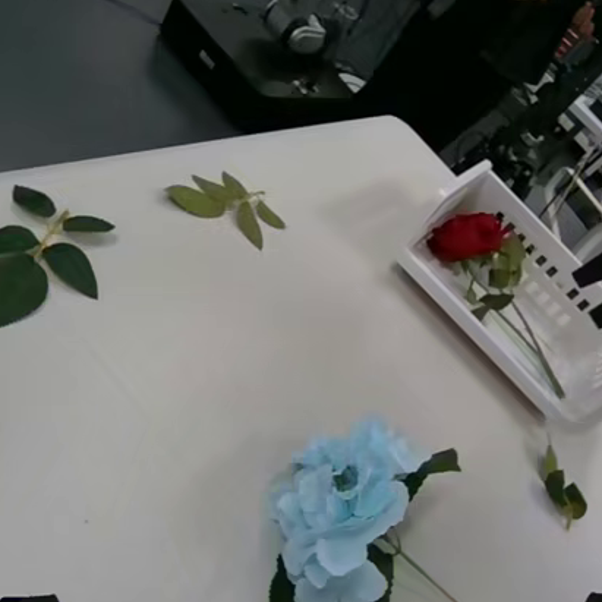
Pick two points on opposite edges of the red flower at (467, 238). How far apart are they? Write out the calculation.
Actual size ≈ 6.9 cm
Opposite edges: (463, 214), (472, 259)
Size in pixels = √((472 - 463)² + (259 - 214)²) = 46 px
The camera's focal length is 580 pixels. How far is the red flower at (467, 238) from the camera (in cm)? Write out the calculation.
Depth = focal length × actual size / size in pixels = 580 × 6.9 / 46 = 87.0 cm
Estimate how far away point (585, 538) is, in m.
0.690
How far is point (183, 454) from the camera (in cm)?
45.2
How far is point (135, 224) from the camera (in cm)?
56.5
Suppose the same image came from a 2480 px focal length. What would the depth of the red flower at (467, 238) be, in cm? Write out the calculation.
Depth = focal length × actual size / size in pixels = 2480 × 6.9 / 46 = 372.0 cm
